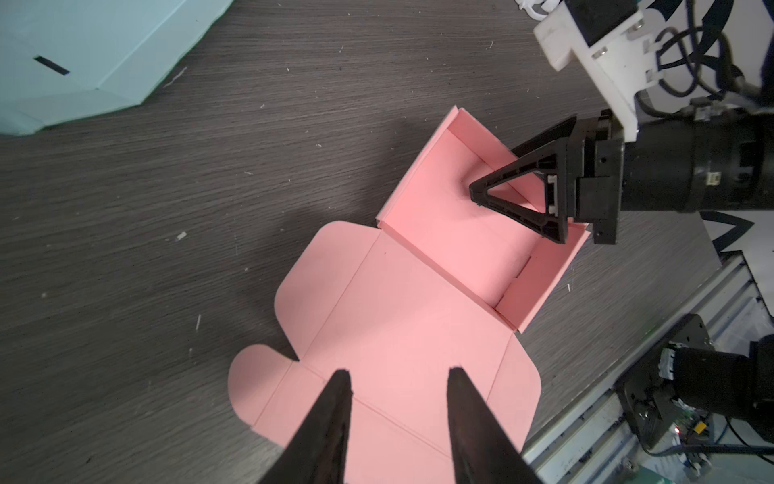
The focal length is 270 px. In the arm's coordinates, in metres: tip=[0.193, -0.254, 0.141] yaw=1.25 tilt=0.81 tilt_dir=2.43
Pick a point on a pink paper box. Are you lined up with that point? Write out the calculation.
Pink paper box: pixel (406, 299)
Spot straight below the gripper: (342, 352)
Error right in the image: about 0.044 m
Error up in the image: about 0.030 m
Image right, in the arm's axes = (cos(yaw), sin(yaw)) = (cos(1.25), sin(1.25)) = (0.315, 0.949)
Image up, in the arm's axes = (-sin(yaw), cos(yaw)) = (-0.949, 0.315)
Move = error right * image right + error up * image up = 0.044 * (0.315, 0.949) + 0.030 * (-0.949, 0.315) = (-0.015, 0.051) m
Target = tip + move = (0.193, -0.254) + (-0.015, 0.051) = (0.178, -0.203) m
Length of the move = sqrt((-0.015)^2 + 0.051^2) = 0.053 m
Lined up (within 0.02 m)? 0.053 >= 0.02, so no
